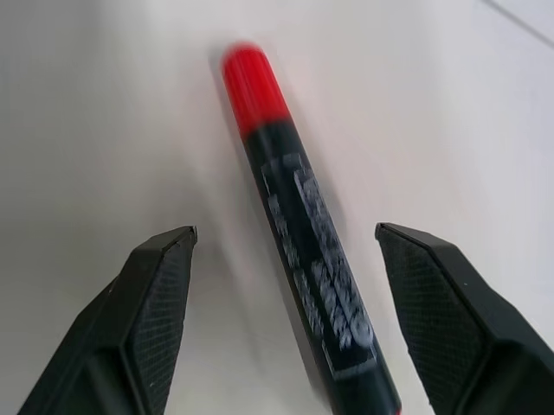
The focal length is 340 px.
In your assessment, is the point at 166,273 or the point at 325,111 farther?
the point at 325,111

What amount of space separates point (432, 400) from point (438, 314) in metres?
0.019

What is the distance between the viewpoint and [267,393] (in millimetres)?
96

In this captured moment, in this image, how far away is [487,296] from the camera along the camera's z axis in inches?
2.43

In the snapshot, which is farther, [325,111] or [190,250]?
[325,111]

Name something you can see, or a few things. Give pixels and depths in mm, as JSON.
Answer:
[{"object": "red-capped marker", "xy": [299, 217], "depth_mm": 97}]

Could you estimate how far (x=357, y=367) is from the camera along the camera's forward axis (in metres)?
0.088

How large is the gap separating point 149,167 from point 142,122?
0.052 ft

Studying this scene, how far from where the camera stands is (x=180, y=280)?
0.082m

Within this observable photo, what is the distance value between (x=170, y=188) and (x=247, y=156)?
0.091 ft

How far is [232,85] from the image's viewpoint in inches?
4.40

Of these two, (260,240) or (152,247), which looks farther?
(260,240)

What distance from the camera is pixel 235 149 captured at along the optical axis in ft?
0.380

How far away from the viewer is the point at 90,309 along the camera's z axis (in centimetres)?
6.2

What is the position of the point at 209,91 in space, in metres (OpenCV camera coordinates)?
(-0.022, -0.041, 0.119)

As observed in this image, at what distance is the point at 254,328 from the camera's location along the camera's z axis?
10.0 cm

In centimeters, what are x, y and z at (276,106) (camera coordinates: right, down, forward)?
(0.1, -3.2, 10.7)

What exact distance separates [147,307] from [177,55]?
93 mm
